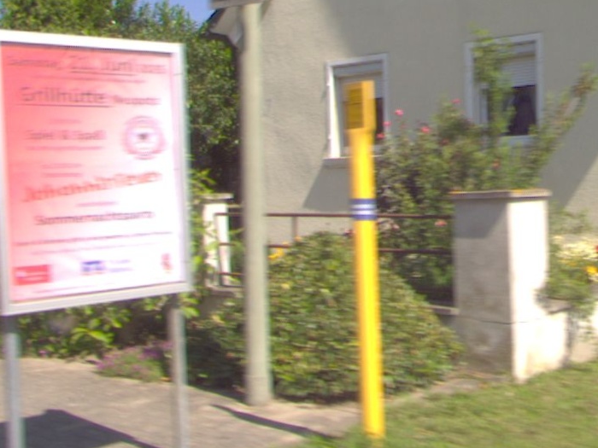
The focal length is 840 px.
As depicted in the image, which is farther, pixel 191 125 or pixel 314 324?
pixel 314 324

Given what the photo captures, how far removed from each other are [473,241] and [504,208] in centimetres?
40

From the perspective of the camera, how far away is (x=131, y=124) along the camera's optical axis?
4.57 metres

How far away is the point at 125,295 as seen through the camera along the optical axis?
4540 millimetres

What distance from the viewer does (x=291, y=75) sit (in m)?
13.7

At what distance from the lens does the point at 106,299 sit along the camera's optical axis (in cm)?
450

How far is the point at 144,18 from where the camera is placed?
18225 mm

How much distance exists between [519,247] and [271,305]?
1.90m

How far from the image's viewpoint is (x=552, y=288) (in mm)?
6507

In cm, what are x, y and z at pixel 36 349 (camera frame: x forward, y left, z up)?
(801, 221, -104)

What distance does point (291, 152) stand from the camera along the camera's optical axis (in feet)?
45.2

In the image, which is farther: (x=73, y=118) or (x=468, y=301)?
(x=468, y=301)

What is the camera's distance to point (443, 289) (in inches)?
270

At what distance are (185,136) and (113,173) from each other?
1.37ft

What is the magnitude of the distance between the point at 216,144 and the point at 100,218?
51.3 ft

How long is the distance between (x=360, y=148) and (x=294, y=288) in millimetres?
6786

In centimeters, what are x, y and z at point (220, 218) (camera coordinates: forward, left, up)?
(895, 75, 6)

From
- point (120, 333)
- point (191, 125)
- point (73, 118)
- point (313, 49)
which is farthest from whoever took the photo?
point (313, 49)

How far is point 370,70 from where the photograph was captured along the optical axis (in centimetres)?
1247

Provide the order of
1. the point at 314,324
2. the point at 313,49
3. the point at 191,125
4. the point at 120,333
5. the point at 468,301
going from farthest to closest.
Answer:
the point at 313,49
the point at 120,333
the point at 468,301
the point at 314,324
the point at 191,125

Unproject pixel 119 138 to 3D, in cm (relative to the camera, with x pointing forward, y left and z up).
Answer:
(454, 88, 42)

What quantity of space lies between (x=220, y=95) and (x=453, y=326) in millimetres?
11392

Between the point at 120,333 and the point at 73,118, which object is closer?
the point at 73,118
